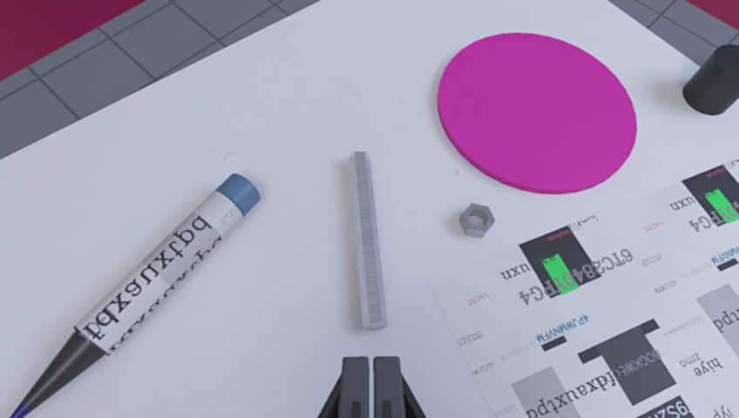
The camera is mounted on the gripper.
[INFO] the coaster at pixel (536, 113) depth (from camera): 254 millimetres
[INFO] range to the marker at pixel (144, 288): 189 millimetres
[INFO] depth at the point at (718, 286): 219 millimetres
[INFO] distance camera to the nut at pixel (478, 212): 226 millimetres
